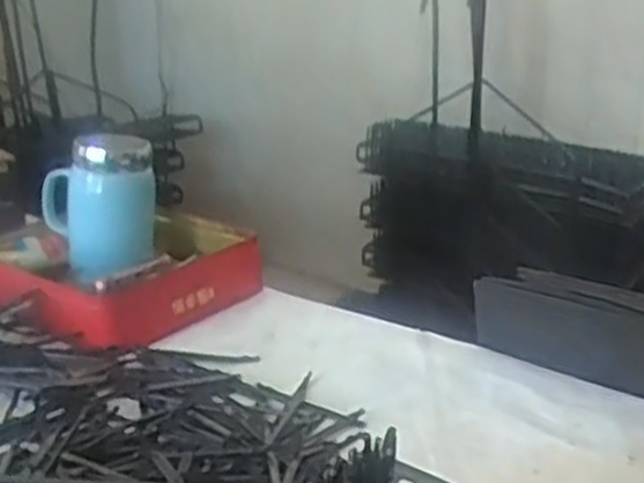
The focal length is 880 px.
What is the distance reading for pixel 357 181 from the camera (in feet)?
5.978

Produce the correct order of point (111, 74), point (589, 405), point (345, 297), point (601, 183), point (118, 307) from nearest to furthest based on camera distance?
point (589, 405)
point (118, 307)
point (601, 183)
point (345, 297)
point (111, 74)

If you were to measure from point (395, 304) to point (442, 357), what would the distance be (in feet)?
3.824

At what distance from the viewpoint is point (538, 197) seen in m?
1.622

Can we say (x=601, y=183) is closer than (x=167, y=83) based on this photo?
Yes

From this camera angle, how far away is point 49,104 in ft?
6.445

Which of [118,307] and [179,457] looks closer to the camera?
[179,457]

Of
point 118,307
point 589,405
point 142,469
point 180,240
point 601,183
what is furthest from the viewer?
point 601,183

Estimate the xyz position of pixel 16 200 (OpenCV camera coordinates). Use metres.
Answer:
(-0.346, -0.046, 1.001)

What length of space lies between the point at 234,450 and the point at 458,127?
120.7 centimetres

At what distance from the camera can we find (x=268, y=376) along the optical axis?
0.707 meters

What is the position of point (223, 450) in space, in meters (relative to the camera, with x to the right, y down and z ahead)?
(-0.065, 0.138, 0.581)

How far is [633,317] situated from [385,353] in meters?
0.201

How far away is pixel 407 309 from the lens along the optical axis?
73.37 inches

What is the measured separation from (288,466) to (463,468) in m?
0.120

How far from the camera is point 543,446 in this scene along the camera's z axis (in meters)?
0.605

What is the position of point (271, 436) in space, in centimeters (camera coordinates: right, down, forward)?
(-3.5, 13.5, 60.6)

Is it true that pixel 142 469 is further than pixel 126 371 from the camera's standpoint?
No

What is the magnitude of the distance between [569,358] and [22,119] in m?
1.587

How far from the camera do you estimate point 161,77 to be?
2.212 metres

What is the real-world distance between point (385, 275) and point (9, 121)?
90.0cm

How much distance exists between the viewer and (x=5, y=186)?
99.2 cm

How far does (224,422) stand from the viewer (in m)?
0.626
